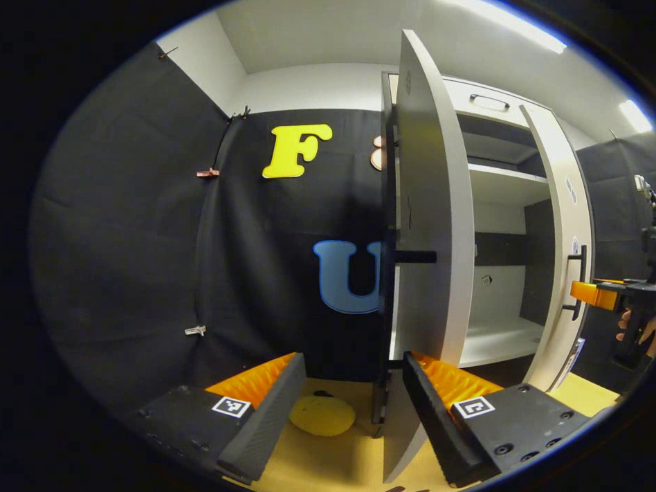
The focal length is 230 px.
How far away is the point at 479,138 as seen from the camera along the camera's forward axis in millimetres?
448

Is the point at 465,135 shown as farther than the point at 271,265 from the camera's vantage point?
No

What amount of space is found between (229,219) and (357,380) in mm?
993

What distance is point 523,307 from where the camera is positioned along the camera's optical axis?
51.4 centimetres

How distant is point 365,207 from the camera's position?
2.933 feet

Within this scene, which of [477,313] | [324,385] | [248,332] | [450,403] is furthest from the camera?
[248,332]

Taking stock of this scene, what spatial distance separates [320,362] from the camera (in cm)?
87.0

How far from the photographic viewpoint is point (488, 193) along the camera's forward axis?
1.605ft

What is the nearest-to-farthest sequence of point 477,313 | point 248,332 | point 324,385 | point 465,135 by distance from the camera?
point 465,135, point 477,313, point 324,385, point 248,332

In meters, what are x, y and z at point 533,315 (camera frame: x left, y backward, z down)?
(-0.652, -0.449, 0.256)

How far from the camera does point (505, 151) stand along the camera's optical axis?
0.473 metres

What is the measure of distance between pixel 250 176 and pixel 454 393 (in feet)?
3.359

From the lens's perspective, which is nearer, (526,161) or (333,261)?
(526,161)

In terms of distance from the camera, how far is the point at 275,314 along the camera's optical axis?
2.912ft

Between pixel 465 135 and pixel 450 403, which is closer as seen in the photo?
pixel 450 403

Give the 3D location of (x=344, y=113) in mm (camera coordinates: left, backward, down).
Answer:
(-58, -918, -750)

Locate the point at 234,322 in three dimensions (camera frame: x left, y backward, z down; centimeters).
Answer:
(41.7, -85.3, 36.8)

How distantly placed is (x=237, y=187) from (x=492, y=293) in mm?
1087

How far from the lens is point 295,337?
2.899 feet

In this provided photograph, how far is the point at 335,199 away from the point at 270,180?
0.301m

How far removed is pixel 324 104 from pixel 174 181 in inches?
32.50

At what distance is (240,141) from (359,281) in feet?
3.055

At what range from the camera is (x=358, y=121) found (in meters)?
0.912
